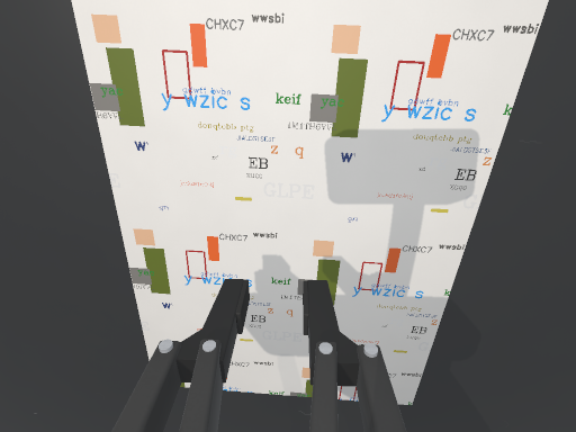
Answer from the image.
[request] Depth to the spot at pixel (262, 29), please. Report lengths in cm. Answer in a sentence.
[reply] The camera is 14.0 cm from the spot at pixel (262, 29).
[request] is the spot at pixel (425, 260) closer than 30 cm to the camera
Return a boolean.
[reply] True
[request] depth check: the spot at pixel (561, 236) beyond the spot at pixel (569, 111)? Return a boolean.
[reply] True
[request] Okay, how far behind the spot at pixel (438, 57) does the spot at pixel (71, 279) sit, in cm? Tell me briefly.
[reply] 6.8 cm farther.
